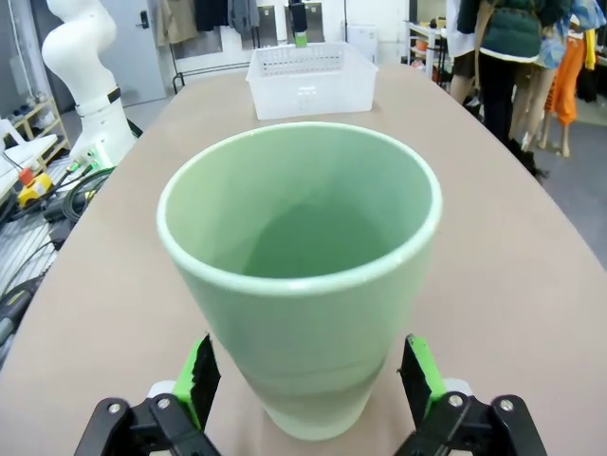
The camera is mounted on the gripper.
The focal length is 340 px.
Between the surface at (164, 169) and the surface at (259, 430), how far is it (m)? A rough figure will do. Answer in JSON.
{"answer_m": 0.37}
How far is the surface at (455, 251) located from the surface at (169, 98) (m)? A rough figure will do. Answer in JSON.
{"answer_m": 3.86}
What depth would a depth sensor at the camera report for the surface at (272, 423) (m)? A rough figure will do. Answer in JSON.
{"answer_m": 0.20}
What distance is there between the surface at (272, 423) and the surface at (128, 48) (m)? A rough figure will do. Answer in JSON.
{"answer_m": 3.97}
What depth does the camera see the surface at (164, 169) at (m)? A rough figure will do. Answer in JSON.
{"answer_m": 0.45}
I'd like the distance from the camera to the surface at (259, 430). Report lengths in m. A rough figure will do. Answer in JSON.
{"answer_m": 0.19}
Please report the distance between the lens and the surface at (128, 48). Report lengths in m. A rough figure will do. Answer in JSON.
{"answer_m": 2.95}
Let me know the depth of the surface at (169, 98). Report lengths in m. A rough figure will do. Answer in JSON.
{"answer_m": 3.41}
